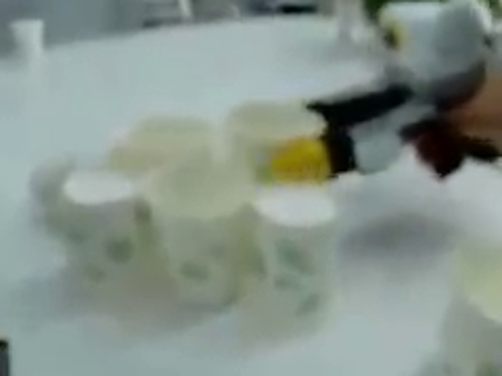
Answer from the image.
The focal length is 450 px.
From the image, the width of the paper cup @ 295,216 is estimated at 4.7 centimeters.
